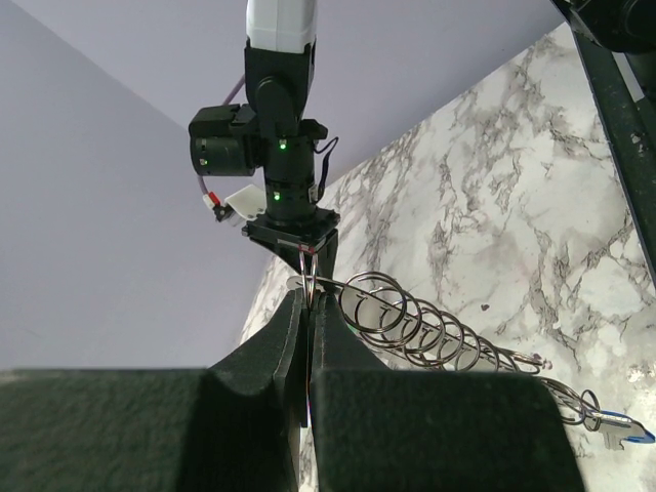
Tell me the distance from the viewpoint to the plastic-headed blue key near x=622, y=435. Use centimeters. 26 centimeters
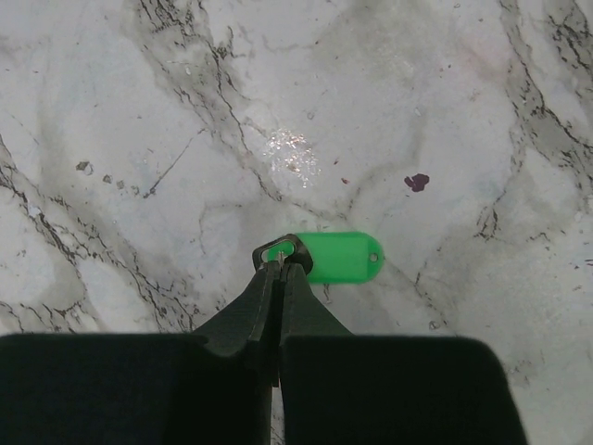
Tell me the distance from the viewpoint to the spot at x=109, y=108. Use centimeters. 17 centimeters
